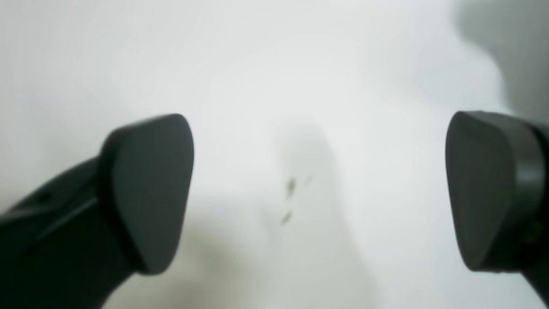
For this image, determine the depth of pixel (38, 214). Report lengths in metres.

approximately 0.068 m

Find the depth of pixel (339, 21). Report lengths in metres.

approximately 0.244 m

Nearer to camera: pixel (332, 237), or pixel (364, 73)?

pixel (332, 237)

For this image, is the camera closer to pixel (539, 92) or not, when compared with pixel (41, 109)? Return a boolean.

true

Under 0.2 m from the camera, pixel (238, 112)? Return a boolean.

false

